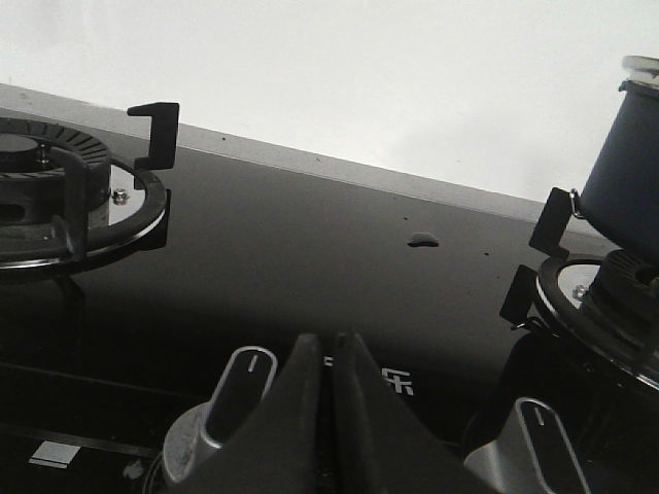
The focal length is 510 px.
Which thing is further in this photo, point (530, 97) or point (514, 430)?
point (530, 97)

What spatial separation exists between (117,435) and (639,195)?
28.1cm

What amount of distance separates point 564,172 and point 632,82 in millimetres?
288

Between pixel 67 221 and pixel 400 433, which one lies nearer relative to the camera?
pixel 400 433

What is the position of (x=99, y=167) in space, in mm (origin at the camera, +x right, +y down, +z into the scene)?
(-144, -37, 319)

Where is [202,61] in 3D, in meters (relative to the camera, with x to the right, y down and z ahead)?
(-0.132, -0.171, 0.529)

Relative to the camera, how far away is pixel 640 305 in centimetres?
32.1

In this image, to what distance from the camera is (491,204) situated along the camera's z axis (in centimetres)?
53.7

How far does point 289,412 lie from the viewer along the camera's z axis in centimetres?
7.3

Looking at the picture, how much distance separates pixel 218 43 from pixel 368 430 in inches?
20.32

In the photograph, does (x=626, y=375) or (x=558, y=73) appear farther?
(x=558, y=73)

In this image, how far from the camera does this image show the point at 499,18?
509 millimetres

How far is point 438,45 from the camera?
0.520m

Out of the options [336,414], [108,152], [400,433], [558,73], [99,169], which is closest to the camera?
[400,433]

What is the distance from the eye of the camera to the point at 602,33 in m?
0.512

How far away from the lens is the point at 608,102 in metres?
0.538

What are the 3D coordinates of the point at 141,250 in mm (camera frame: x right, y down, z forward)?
(-111, 14, 301)

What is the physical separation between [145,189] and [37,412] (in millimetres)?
205

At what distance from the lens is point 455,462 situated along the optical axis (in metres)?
0.060

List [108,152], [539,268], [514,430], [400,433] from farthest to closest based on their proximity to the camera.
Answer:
[539,268] → [108,152] → [514,430] → [400,433]

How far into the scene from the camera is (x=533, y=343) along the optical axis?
298 millimetres

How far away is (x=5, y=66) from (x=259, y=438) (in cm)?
60.8

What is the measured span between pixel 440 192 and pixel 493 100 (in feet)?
0.375
